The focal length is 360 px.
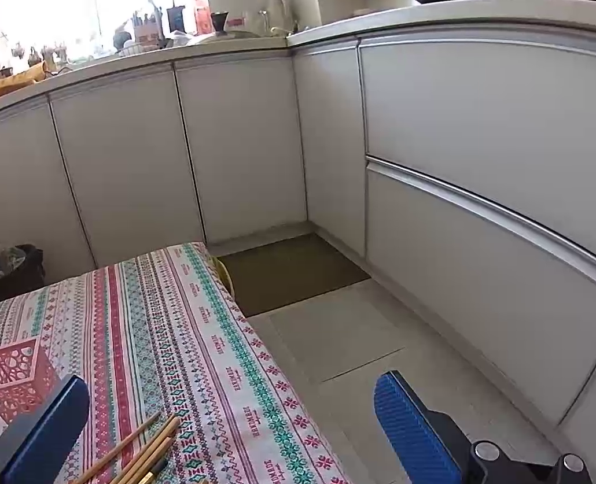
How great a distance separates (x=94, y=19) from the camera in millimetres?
1254

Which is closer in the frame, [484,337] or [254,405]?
[254,405]

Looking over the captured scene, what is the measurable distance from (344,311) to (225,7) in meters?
1.44

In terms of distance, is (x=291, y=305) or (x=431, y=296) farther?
(x=291, y=305)

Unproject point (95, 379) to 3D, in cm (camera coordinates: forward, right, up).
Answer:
(38.0, -25.7, -17.5)

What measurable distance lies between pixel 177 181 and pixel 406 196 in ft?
2.33

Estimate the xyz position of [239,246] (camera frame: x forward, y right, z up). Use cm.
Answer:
(130.5, -21.4, -1.4)

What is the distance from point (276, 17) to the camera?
140.6cm

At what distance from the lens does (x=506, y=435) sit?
0.58m

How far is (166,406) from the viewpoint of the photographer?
0.35 m

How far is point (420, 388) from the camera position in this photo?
0.73m

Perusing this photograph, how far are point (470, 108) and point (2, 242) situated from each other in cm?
134.2

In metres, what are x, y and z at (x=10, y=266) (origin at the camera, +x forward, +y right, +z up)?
(0.837, -0.877, -0.054)

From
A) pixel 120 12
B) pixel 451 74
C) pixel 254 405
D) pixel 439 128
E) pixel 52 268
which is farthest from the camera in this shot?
pixel 120 12

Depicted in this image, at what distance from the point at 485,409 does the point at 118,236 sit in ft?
3.84

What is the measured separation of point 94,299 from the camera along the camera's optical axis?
0.54 metres

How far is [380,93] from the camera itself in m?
0.80

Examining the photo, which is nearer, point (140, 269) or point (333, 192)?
point (140, 269)

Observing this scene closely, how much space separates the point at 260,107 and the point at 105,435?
3.499 ft

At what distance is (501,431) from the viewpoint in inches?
23.18

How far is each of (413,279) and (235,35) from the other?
39.63 inches

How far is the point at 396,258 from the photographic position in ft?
3.06

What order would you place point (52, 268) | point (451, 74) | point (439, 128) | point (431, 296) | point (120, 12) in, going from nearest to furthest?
1. point (451, 74)
2. point (439, 128)
3. point (431, 296)
4. point (52, 268)
5. point (120, 12)
